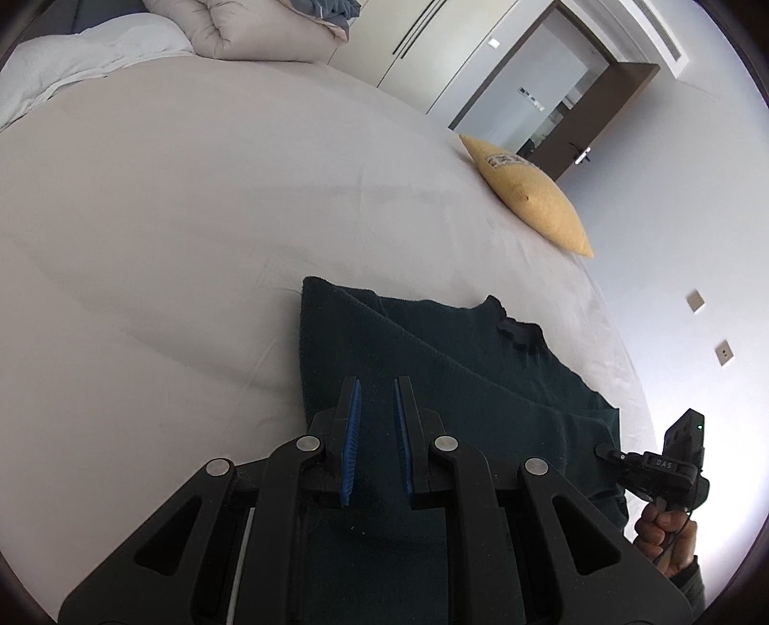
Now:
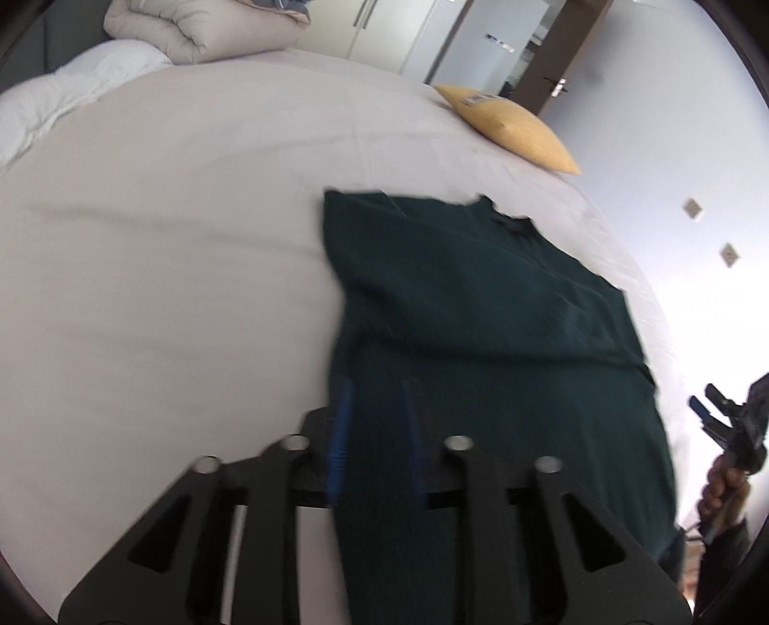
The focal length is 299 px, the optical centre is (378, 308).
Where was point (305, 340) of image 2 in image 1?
hidden
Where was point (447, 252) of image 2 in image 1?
[435, 394]
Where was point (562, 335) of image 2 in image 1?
hidden
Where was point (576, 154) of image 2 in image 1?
[586, 226]
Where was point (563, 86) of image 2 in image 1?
[587, 154]
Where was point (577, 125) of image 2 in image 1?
[593, 196]
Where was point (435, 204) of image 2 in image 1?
[432, 307]
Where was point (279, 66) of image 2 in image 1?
[303, 81]
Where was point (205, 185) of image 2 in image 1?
[157, 238]
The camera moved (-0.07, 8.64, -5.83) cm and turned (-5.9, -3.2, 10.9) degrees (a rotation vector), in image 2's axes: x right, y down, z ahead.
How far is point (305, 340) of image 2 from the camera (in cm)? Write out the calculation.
Match in image 1: hidden, so can't triangulate
Estimated depth ≈ 20.0 cm
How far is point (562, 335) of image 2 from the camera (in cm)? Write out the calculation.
Match in image 1: hidden, so can't triangulate
Estimated depth ≈ 27.1 cm
